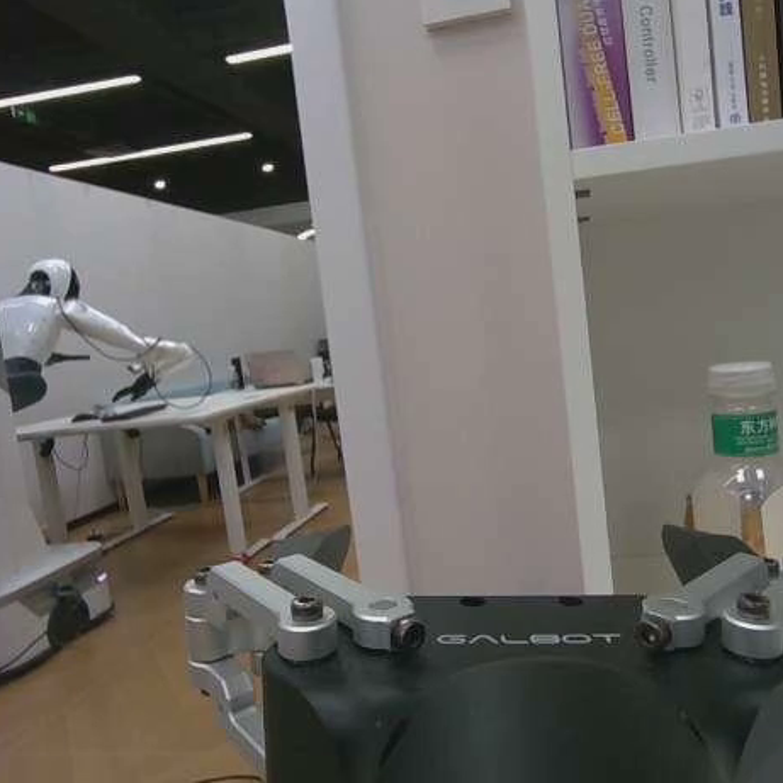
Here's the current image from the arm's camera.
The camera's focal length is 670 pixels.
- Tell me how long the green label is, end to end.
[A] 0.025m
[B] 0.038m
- [B] 0.038m
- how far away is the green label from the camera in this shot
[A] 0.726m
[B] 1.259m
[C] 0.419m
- [C] 0.419m
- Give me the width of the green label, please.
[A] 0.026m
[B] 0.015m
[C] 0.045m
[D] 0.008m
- [A] 0.026m
